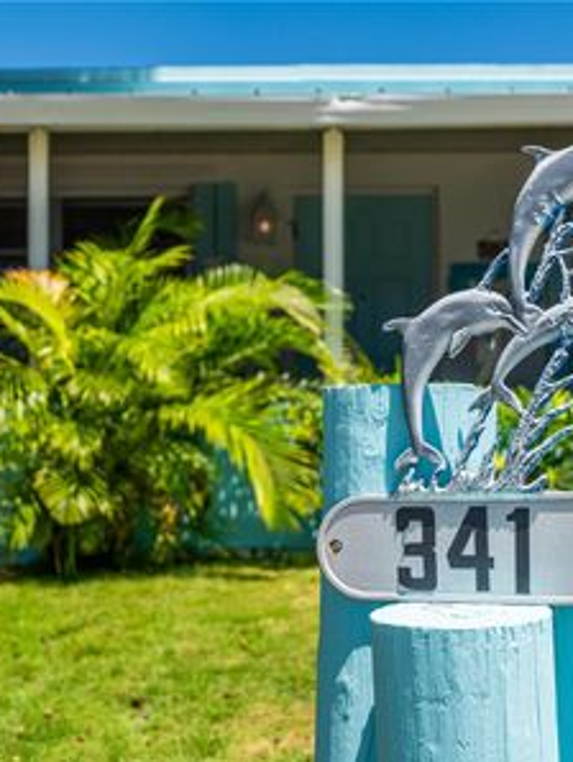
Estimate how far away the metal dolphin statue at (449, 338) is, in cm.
170.0
